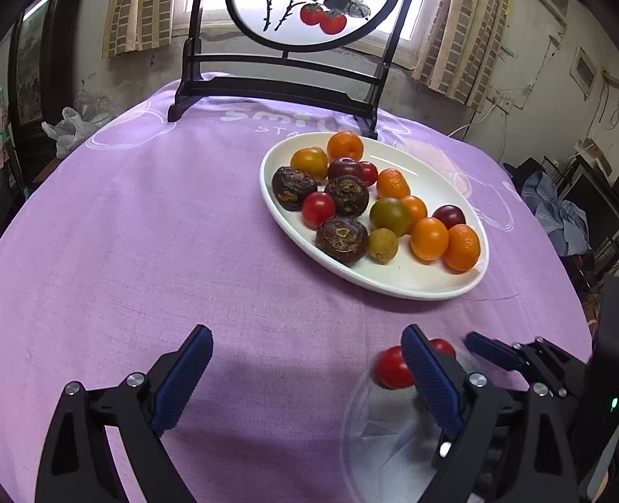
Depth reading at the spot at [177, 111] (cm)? 34.2
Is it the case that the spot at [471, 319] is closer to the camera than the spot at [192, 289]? No
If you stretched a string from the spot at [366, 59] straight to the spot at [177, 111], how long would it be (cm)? 82.9
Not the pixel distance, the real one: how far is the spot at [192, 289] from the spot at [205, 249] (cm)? 3.7
